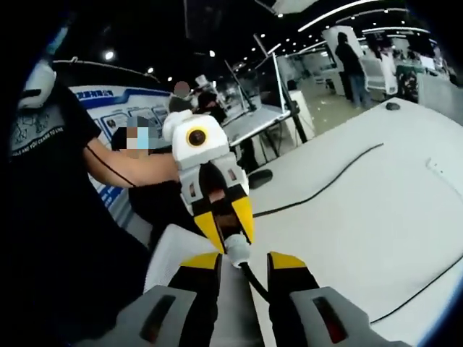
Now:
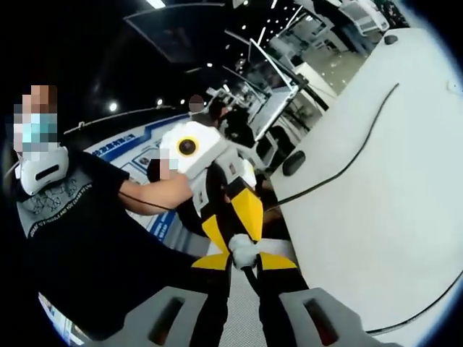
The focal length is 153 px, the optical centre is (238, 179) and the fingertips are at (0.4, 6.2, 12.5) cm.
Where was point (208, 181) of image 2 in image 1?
[202, 178]
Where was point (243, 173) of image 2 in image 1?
[242, 182]
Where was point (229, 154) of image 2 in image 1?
[229, 159]
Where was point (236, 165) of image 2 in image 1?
[237, 173]
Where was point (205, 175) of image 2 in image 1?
[198, 170]
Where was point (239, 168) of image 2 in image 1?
[239, 176]
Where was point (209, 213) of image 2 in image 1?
[204, 209]
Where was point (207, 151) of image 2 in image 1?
[211, 149]
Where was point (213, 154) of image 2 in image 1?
[215, 154]
